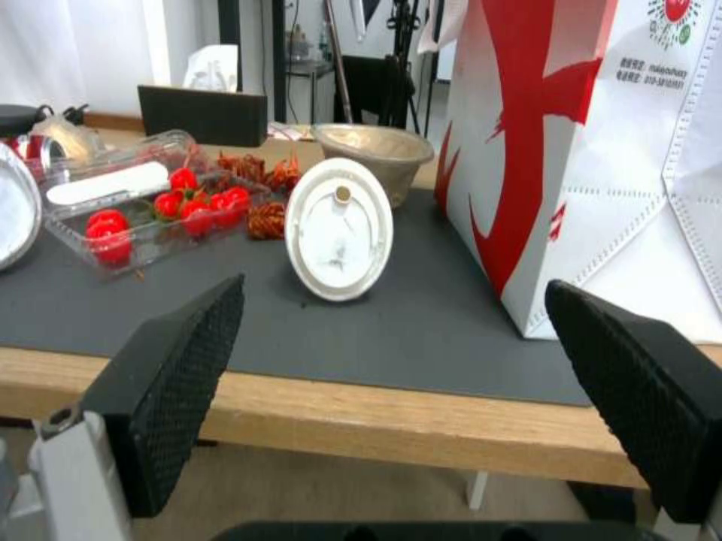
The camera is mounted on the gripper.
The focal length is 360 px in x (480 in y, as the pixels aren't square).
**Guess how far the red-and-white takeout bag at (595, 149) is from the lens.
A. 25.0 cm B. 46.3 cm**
A. 25.0 cm

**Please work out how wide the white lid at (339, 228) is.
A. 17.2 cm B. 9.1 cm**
B. 9.1 cm

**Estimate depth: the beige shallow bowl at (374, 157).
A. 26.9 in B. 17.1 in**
B. 17.1 in

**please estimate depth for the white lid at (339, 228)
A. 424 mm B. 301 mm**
B. 301 mm

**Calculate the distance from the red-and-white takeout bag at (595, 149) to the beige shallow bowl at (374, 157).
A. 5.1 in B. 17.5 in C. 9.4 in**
C. 9.4 in

